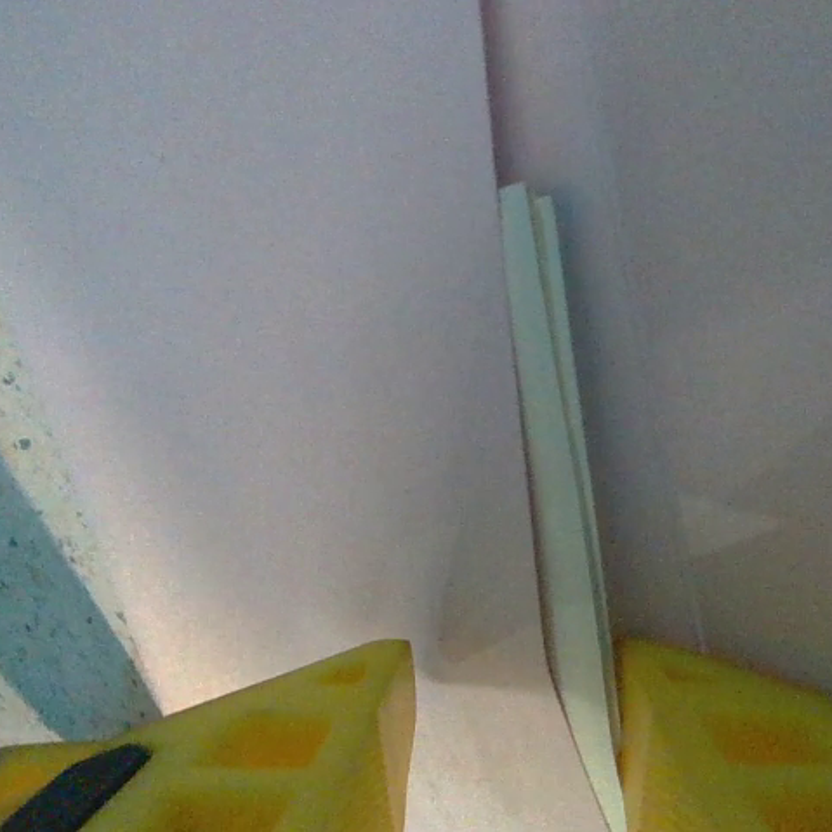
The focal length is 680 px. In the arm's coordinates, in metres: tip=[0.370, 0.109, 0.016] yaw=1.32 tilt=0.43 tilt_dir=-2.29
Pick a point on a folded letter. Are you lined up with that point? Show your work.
Folded letter: at (551, 435)
Going straight down, the gripper lands at: (525, 652)
Offset right in the image ≈ 0.006 m
Offset up in the image ≈ 0.034 m
Image right, in the arm's axes = (cos(yaw), sin(yaw)) = (cos(1.32), sin(1.32)) = (0.248, 0.969)
Image up, in the arm's axes = (-sin(yaw), cos(yaw)) = (-0.969, 0.248)
Move = offset right · image right + offset up · image up = 0.006 · (0.248, 0.969) + 0.034 · (-0.969, 0.248) = (-0.031, 0.014) m
Goal = tip + move = (0.370, 0.109) + (-0.031, 0.014) = (0.339, 0.123) m
Distance to move = √((-0.031)² + 0.014²) = 0.034 m
Lined up (within 0.02 m)? 0.034 ≥ 0.02, so no
